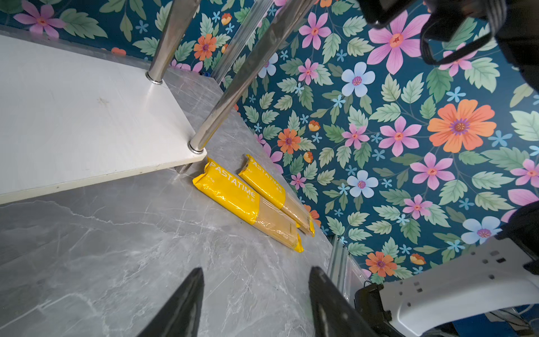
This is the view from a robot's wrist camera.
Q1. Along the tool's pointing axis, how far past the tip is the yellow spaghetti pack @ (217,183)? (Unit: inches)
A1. 10.9 inches or so.

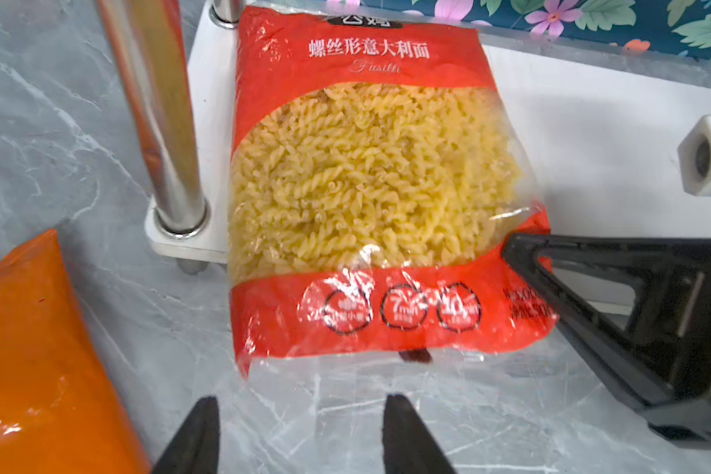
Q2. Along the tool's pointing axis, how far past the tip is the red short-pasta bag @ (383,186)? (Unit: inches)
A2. 4.9 inches or so.

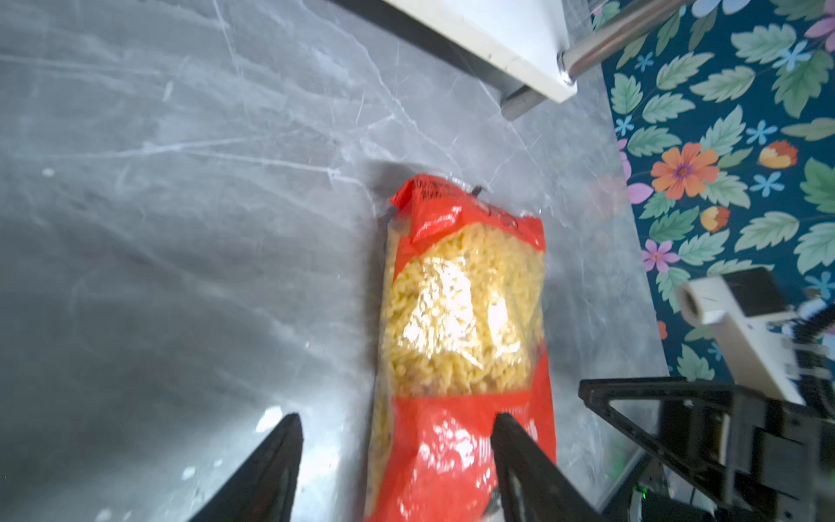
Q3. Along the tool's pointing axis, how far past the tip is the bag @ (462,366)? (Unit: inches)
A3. 2.6 inches or so.

